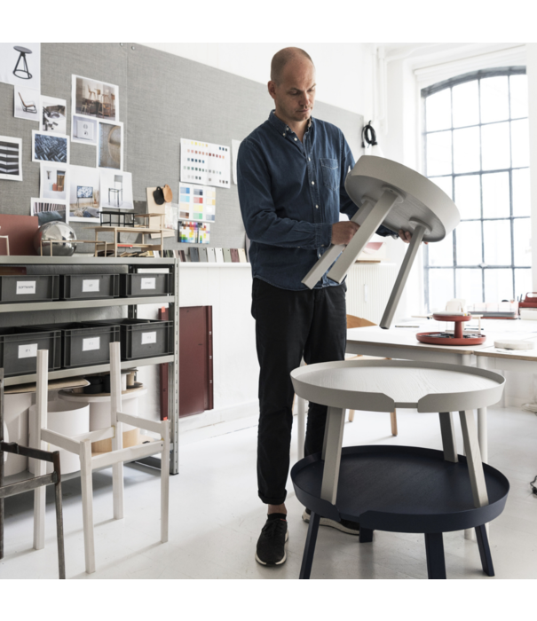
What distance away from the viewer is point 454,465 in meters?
1.70

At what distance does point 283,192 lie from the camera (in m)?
1.83

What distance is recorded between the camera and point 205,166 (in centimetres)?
332

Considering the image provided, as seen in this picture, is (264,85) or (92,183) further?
(264,85)

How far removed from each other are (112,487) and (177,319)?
0.79 metres

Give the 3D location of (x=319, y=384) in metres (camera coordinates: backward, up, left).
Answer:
(-1.43, -0.19, -0.13)

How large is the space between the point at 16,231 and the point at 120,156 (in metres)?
0.74

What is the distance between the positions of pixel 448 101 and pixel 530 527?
3777 millimetres

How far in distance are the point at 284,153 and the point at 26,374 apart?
1.25 meters

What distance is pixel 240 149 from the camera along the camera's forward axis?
1836 mm

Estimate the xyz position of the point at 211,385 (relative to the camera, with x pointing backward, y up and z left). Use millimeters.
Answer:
(-3357, -446, 338)

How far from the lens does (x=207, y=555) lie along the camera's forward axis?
1.86 meters

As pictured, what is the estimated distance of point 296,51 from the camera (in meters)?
1.70

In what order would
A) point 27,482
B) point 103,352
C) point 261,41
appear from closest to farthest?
point 27,482 < point 103,352 < point 261,41

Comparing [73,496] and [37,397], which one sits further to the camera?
[73,496]

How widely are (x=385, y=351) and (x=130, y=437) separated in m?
1.16

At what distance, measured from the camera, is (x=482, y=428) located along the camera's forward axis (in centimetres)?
191

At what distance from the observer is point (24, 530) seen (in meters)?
2.08

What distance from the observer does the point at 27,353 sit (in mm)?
2121

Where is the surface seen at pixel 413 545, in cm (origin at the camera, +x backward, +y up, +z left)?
(-194, -81, -50)

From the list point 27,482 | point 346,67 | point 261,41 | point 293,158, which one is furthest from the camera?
point 346,67

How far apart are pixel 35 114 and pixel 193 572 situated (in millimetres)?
2048

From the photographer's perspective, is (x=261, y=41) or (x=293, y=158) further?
(x=261, y=41)
